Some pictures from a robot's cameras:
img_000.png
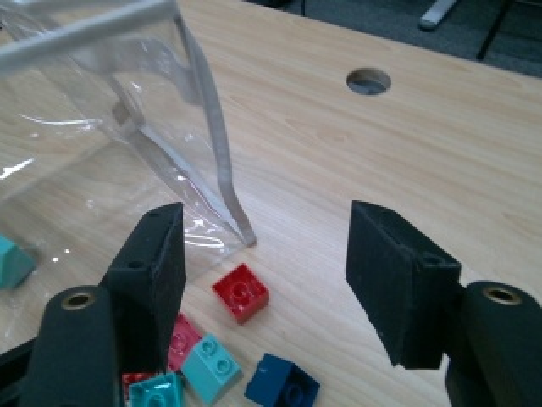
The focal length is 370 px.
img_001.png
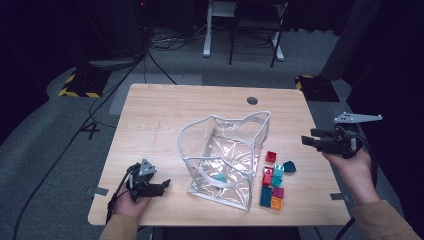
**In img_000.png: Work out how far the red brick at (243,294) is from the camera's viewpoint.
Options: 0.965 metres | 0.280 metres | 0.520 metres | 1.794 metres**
0.280 metres

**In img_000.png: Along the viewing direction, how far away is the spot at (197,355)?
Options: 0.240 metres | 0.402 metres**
0.240 metres

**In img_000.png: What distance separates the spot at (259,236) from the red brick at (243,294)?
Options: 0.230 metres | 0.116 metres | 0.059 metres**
0.059 metres

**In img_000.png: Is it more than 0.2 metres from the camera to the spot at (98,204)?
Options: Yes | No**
Yes

